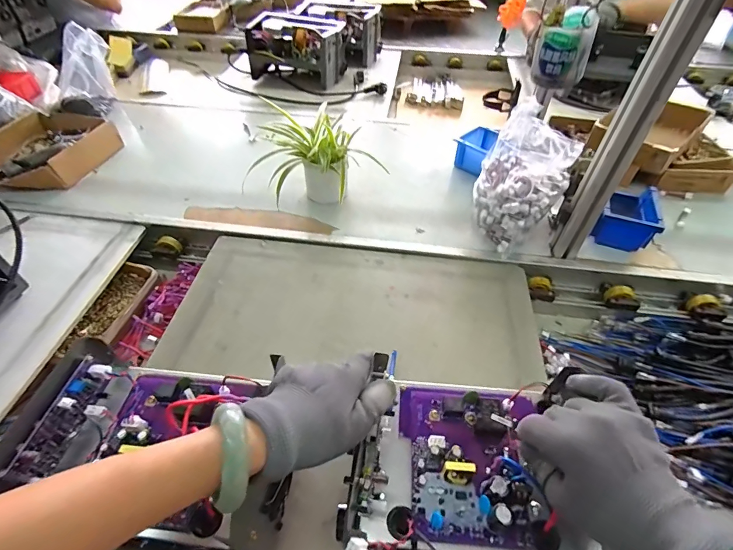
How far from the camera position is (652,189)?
0.74 m

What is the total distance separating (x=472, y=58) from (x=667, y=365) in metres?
1.31

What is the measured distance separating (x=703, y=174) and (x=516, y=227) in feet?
1.64

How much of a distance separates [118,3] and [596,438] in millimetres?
2184

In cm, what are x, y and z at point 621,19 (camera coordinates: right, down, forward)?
(77.4, -77.4, 115.4)

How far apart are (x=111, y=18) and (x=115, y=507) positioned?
6.887ft

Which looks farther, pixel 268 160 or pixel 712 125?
pixel 712 125

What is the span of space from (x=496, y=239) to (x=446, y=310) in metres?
0.19

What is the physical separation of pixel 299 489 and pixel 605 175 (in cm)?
62.4

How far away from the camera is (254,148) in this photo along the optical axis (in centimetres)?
102.5

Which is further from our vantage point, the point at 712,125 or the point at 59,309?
the point at 712,125

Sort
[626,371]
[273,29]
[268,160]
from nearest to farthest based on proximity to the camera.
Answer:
[626,371]
[268,160]
[273,29]

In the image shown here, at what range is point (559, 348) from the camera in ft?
2.18

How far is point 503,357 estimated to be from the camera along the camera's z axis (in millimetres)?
588

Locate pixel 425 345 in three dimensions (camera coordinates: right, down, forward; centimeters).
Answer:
(9.4, 11.3, 60.5)

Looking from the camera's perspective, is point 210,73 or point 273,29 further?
point 210,73

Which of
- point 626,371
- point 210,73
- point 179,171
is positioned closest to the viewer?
point 626,371

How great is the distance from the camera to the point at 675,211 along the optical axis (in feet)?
2.69

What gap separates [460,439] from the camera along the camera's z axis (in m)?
0.36

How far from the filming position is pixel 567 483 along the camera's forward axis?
271 millimetres

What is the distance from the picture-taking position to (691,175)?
842 mm

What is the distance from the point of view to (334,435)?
283mm

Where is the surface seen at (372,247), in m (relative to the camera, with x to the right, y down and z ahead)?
(0.012, -0.053, 0.744)
